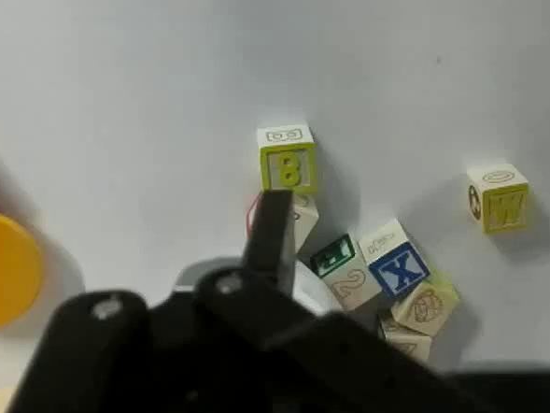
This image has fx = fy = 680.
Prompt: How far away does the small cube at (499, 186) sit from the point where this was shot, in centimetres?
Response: About 41 cm

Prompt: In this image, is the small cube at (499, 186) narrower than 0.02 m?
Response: Nope

